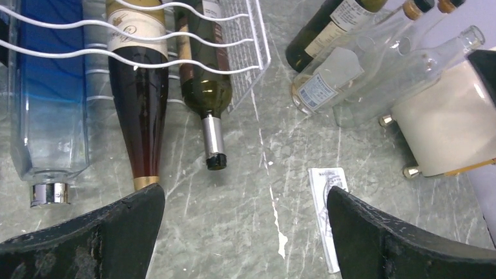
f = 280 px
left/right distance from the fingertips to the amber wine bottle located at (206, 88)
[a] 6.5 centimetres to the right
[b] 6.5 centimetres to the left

b

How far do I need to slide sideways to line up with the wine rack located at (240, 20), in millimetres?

20 millimetres to the left

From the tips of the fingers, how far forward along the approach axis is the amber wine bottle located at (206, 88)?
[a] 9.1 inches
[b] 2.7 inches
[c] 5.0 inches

a

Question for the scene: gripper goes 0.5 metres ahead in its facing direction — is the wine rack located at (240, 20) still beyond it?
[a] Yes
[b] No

b

